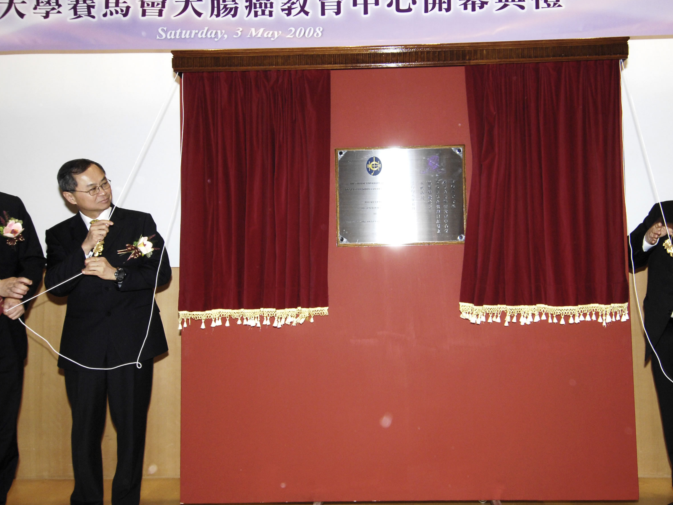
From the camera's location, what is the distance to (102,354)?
9.41 ft

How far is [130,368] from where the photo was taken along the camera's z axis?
9.47 feet

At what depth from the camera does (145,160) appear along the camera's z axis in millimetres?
3665

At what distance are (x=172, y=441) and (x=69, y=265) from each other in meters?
1.28

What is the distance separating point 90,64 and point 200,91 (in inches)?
40.5

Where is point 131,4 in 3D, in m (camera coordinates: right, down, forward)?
(-1.06, -1.29, 3.34)

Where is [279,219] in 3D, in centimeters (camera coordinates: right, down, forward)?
(-26, -16, 300)

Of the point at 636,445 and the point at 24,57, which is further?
the point at 24,57

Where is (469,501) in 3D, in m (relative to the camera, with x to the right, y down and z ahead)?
(0.66, 1.23, 3.15)

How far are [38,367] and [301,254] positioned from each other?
178 cm

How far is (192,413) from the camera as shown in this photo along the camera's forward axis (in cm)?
310

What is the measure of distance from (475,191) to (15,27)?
2.55 m

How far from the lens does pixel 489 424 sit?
297cm

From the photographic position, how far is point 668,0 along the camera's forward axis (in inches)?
122

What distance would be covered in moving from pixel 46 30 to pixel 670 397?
3.59 meters

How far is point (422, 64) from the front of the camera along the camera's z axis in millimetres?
2967

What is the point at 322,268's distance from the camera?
119 inches

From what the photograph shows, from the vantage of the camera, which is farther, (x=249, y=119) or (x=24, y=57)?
(x=24, y=57)

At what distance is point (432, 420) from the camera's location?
2.99 m

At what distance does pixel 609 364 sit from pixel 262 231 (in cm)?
175
